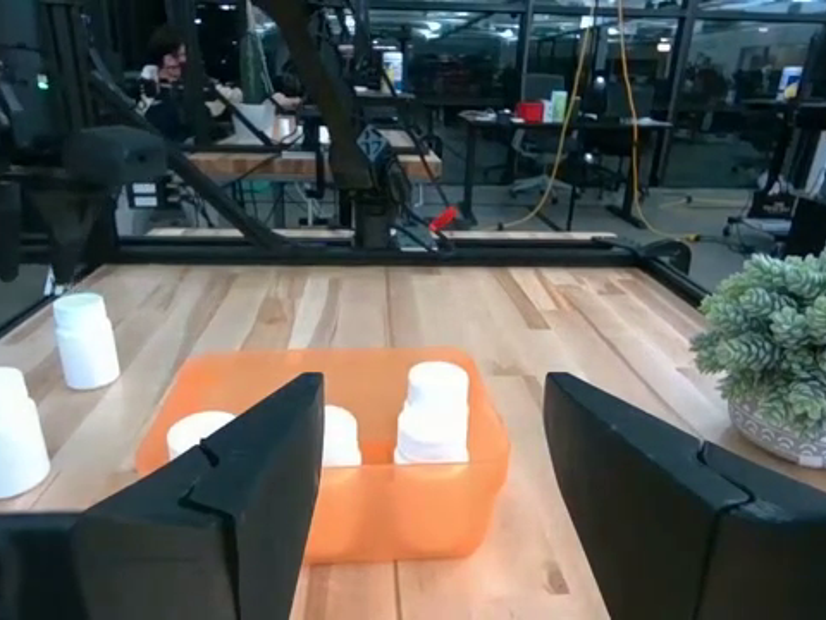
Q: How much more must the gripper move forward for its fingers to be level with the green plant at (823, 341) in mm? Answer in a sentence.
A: The green plant at (823, 341) lies ahead of the gripper tips, along the gripper axis, by 202 millimetres.
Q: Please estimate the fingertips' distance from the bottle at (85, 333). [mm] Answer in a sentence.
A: The bottle at (85, 333) sits 416 millimetres from the gripper's fingertips.
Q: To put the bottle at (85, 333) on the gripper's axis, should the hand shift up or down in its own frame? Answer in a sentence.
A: To aim directly at the bottle at (85, 333), the end effector must shift, in its own frame, down.
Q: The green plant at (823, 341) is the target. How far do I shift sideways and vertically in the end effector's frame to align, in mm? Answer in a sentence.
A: The sideways and vertical offset from the gripper's axis to the green plant at (823, 341) is 242 millimetres to the right and 77 millimetres down.
